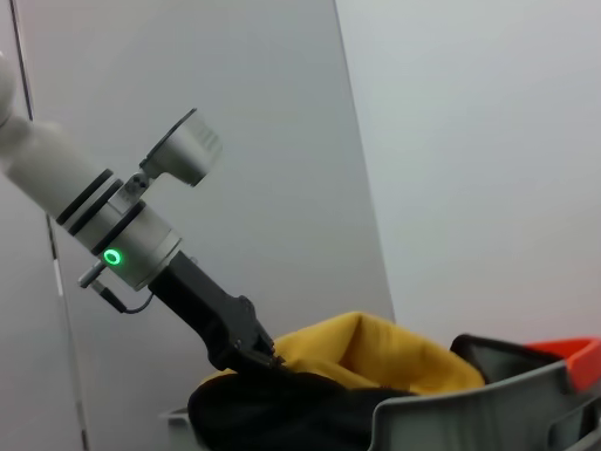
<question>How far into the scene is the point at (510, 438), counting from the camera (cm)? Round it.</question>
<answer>Looks like 47 cm.</answer>
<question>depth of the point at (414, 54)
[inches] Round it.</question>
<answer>Depth: 32 in.</answer>
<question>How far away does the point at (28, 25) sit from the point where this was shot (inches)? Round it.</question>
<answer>Its depth is about 31 in.</answer>
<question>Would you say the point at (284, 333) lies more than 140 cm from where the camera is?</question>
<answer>no</answer>
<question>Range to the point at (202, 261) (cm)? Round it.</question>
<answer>About 82 cm.</answer>
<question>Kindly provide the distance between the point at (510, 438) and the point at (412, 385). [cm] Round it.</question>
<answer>It's about 15 cm.</answer>
